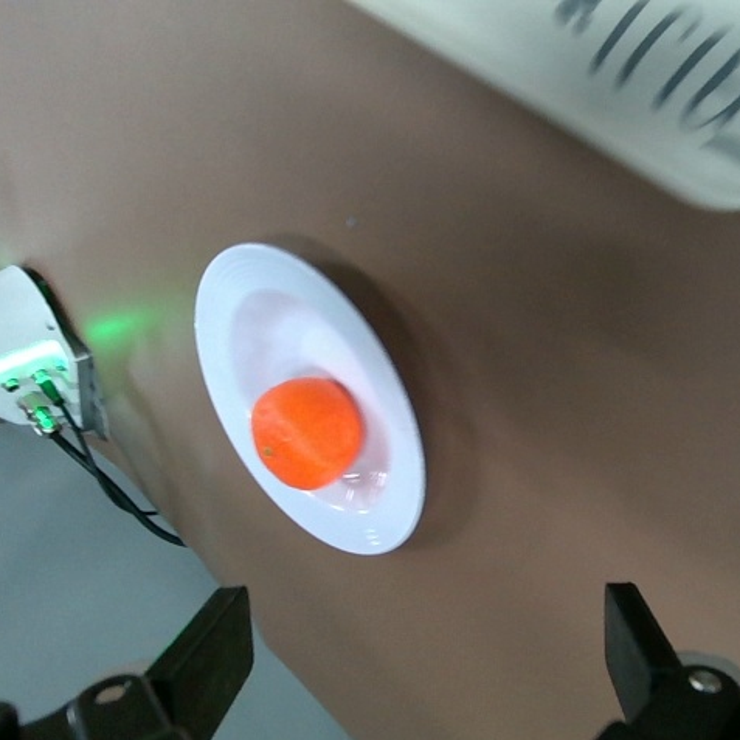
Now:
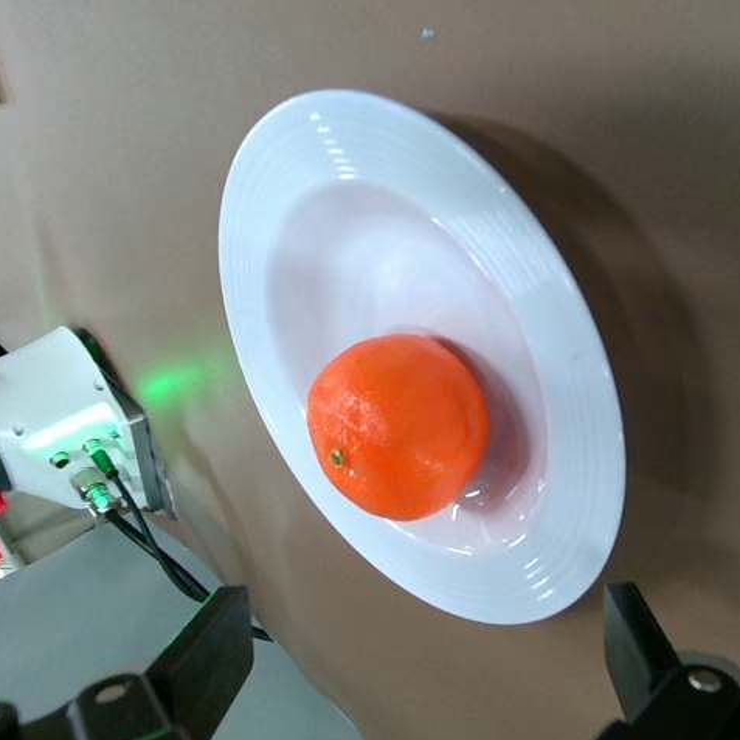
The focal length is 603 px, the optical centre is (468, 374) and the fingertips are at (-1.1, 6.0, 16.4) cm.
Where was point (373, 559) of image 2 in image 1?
[281, 505]
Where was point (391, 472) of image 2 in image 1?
[301, 465]
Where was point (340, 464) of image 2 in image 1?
[269, 455]
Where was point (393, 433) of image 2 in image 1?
[306, 445]
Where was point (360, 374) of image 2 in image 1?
[289, 408]
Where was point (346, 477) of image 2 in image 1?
[272, 462]
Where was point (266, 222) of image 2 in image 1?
[234, 292]
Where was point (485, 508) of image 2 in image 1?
[353, 483]
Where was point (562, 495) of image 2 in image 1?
[395, 488]
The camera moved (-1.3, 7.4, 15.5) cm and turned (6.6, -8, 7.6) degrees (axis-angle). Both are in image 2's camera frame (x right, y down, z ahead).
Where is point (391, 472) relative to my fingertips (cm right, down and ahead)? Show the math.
In image 1: (301, 465)
Lens distortion: small
Corrected for the turn = (301, 465) rotated by (-6.6, 8, -7.6) degrees = (403, 550)
Parallax in y = 550 - 472 = 78 px
Pixels from centre = 550 - 374 = 176 px
Depth = (focal length × move down - pixels from centre × move ahead) / parallax = (603 × 7.4 - 176 × 15.5) / 78 = (4462.2 - 2728) / 78 = 1734.2 / 78 = 22.2 cm
Right of the camera = (x - centre x) × depth / focal length = (391 - 468) × 22.2 / 603 = -2.8 cm
Down from the camera = (y - centre y) × depth / focal length = (472 - 374) × 22.2 / 603 = 3.6 cm
Offset = (right, down, depth) - fingertips = (-2.8, 3.6, 22.2) - (-1.1, 6.0, 16.4) = (-1.7, -2.4, 5.8) cm
Between the fingers? no
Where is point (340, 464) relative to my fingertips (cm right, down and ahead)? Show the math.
In image 1: (269, 455)
Lens distortion: small
Corrected for the turn = (269, 455) rotated by (-6.6, 8, -7.6) degrees = (372, 543)
Parallax in y = 543 - 464 = 79 px
Pixels from centre = 543 - 374 = 169 px
Depth = (focal length × move down - pixels from centre × move ahead) / parallax = (603 × 7.4 - 169 × 15.5) / 79 = (4462.2 - 2619.5) / 79 = 1842.7 / 79 = 23.3 cm
Right of the camera = (x - centre x) × depth / focal length = (340 - 468) × 23.3 / 603 = -4.9 cm
Down from the camera = (y - centre y) × depth / focal length = (464 - 374) × 23.3 / 603 = 3.5 cm
Offset = (right, down, depth) - fingertips = (-4.9, 3.5, 23.3) - (-1.1, 6.0, 16.4) = (-3.8, -2.5, 6.9) cm
Between the fingers? no
